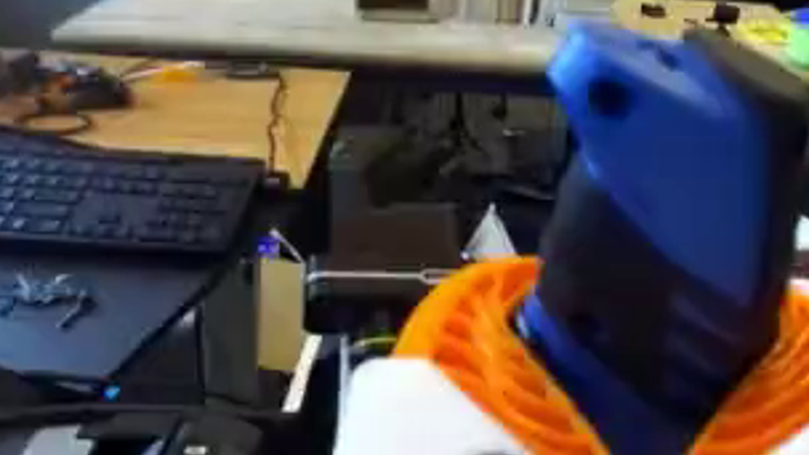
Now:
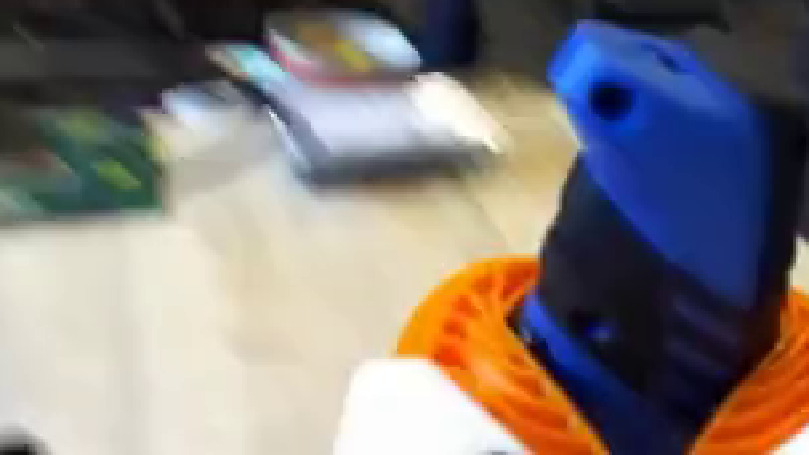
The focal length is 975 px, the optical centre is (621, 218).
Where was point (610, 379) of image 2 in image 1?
moved
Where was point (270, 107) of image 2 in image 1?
hidden
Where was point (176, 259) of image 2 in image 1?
hidden
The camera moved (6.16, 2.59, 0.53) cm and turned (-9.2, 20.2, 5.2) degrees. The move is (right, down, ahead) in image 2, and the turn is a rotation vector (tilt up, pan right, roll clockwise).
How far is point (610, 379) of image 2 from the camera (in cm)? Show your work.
In image 1: it moved, so can't triangulate
Depth by eye ≈ 16.9 cm
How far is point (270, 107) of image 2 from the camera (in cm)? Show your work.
In image 1: hidden, so can't triangulate
Depth by eye ≈ 84.2 cm
